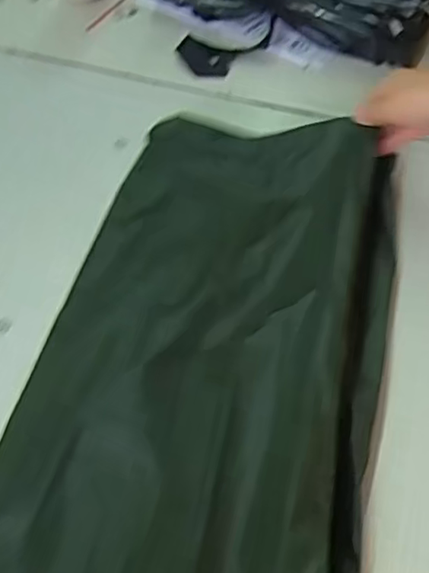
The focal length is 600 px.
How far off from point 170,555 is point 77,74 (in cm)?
56.9

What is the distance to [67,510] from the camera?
0.404 metres

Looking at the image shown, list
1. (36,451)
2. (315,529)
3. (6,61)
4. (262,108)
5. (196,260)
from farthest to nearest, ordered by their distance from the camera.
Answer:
(6,61) > (262,108) > (196,260) > (36,451) > (315,529)

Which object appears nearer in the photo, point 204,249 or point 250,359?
point 250,359

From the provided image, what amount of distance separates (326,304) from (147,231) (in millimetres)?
190

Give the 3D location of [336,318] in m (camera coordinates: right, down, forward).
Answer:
(0.092, 0.024, 0.451)

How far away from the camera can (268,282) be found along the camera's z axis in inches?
19.22

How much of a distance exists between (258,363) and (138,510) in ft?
0.419

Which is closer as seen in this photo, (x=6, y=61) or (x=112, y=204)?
(x=112, y=204)

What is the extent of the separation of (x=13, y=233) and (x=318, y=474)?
0.388 m

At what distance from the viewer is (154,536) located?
38.5 centimetres

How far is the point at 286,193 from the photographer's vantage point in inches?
22.02

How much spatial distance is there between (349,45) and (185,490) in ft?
1.765

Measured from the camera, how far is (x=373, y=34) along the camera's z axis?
25.96 inches

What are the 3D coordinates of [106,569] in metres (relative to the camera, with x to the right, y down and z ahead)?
(-0.066, 0.173, 0.378)

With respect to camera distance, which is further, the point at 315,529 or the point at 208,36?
the point at 208,36

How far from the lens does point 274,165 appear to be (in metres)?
0.587

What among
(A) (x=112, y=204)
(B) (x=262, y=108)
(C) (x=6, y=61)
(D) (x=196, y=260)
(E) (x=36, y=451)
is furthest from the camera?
(C) (x=6, y=61)

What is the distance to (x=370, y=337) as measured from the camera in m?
0.475

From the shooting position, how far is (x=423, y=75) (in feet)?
1.612

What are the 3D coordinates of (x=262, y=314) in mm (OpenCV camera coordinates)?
(37, 21, 470)

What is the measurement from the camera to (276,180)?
1.885ft

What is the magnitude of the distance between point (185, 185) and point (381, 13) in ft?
0.962
